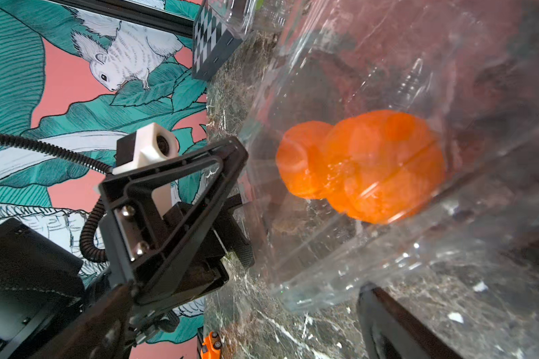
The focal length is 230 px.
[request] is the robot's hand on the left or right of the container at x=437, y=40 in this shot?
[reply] Left.
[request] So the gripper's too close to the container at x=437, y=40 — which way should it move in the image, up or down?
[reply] Down.
